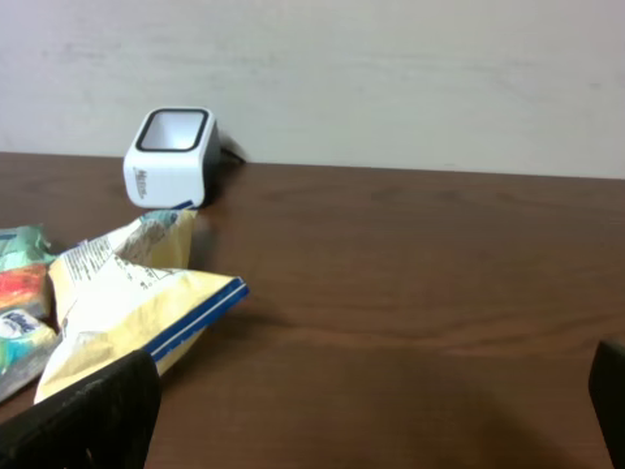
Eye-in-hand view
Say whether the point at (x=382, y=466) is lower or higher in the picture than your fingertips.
Lower
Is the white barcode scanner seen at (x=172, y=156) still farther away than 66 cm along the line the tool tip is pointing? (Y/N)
N
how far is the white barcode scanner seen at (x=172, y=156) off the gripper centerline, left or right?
Left by 22.0 cm
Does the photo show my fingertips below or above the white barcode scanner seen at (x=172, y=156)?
Below
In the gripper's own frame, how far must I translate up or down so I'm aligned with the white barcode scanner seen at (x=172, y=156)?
Down by 4.7 cm
